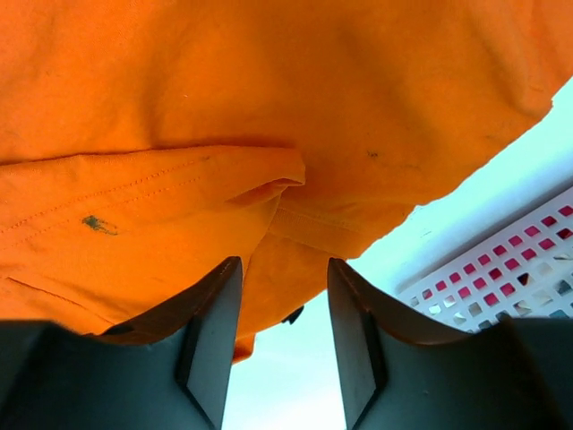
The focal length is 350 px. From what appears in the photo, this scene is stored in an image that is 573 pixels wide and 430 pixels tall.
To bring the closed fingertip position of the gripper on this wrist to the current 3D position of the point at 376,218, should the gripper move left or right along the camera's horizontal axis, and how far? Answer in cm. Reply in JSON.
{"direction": "right", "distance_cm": 4.7}

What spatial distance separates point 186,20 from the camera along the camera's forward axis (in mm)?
118

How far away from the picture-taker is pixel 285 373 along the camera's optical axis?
12.80 inches

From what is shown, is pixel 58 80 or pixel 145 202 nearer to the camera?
pixel 58 80

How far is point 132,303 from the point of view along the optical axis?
0.200 meters

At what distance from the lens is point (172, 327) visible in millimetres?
74

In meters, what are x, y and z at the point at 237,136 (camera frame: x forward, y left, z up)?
(0.153, 0.020, 0.033)

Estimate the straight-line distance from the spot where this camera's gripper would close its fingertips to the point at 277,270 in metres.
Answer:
0.052

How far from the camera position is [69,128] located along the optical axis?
0.135m

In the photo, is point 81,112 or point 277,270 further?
point 277,270

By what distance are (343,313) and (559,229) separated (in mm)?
174

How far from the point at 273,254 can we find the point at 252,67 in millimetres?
100

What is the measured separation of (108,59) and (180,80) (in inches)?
0.97

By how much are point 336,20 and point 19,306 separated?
205mm

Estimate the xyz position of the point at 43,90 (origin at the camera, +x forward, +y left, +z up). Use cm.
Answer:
(12.5, 8.6, 4.4)

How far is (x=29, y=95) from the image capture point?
0.410 feet

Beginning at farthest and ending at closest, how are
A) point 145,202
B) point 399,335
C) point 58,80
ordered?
1. point 145,202
2. point 58,80
3. point 399,335

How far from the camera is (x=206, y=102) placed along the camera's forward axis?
140 millimetres

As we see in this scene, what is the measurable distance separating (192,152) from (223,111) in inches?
0.83

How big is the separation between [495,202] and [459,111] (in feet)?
0.310

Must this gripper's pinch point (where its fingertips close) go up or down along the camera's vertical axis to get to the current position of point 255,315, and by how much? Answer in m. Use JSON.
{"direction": "down", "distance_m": 0.042}

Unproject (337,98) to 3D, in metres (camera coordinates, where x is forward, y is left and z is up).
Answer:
(0.149, -0.023, 0.049)

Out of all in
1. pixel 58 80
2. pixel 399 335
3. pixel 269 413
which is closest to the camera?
pixel 399 335

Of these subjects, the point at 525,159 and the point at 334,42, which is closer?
the point at 334,42

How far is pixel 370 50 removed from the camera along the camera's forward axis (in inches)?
5.34

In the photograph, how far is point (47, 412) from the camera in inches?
1.37

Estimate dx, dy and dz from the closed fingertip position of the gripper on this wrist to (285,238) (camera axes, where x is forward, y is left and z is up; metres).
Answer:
(0.037, -0.001, 0.008)
